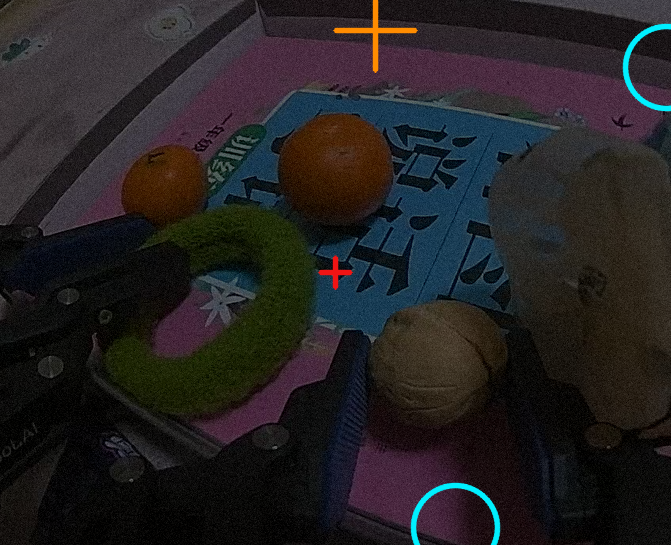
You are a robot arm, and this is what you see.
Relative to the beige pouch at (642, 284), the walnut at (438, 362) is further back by 3.4 cm.
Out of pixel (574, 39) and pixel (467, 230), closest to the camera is pixel (467, 230).
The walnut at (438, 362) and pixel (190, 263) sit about 10.5 cm from each other.
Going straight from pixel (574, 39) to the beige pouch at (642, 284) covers 18.3 cm.
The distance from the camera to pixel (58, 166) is 20.2 cm.
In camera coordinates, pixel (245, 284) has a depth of 17.1 cm.
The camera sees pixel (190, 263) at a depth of 17.2 cm.
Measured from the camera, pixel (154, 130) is 24.2 cm away.
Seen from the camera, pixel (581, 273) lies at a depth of 8.1 cm.
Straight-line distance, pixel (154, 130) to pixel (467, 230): 17.6 cm.
